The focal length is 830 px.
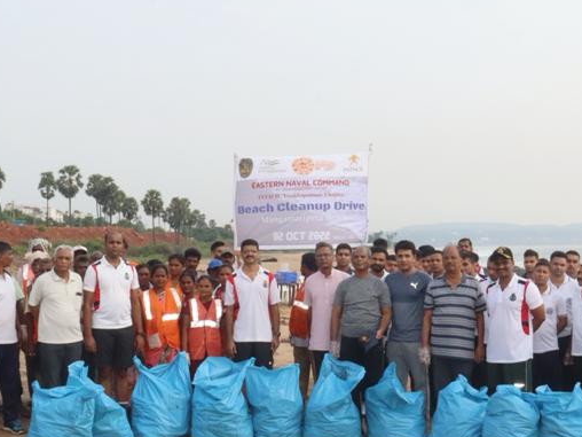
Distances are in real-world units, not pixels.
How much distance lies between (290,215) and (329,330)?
323 centimetres

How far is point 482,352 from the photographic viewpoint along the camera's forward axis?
22.6 ft

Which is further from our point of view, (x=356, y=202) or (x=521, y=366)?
(x=356, y=202)

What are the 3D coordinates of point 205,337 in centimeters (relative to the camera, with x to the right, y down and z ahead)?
(-74, 104, 732)

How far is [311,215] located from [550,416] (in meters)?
4.71

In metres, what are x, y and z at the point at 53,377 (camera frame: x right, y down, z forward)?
(-1.94, 1.31, 6.92)

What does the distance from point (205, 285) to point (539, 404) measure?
2999mm

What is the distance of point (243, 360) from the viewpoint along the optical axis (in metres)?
7.32

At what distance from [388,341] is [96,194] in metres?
53.3

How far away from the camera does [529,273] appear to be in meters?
8.06

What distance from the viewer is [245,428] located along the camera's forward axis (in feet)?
22.0

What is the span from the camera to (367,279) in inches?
275

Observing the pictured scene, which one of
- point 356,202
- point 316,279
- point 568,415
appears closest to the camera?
point 568,415

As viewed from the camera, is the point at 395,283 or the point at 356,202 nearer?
the point at 395,283

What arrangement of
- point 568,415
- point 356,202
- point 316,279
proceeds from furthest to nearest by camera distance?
point 356,202 → point 316,279 → point 568,415

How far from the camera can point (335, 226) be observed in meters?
10.2

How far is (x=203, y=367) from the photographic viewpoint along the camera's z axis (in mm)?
6887

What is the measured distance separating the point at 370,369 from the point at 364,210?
3.28m

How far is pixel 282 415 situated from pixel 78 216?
2968 inches

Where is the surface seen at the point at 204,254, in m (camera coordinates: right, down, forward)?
(-5.39, 2.24, 52.65)

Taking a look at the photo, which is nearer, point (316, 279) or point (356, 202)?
point (316, 279)

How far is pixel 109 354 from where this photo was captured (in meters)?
7.20

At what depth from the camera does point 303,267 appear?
8.13 metres
